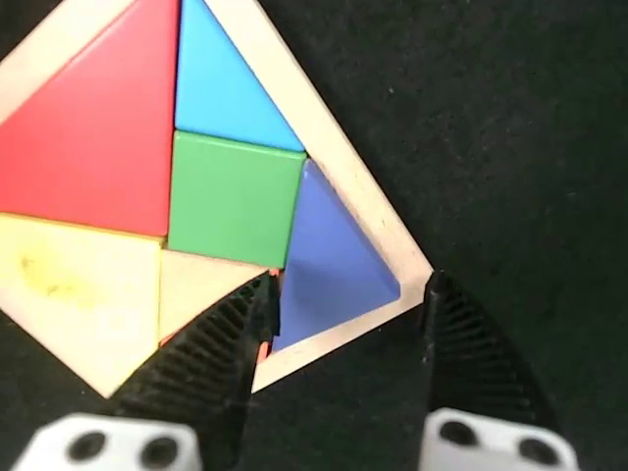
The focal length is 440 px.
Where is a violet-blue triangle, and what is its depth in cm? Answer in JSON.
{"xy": [328, 261], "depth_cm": 13.8}
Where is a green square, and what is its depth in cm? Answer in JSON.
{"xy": [234, 197], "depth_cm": 13.2}
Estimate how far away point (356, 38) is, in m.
0.12
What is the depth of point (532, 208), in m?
0.14
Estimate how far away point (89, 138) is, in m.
0.12
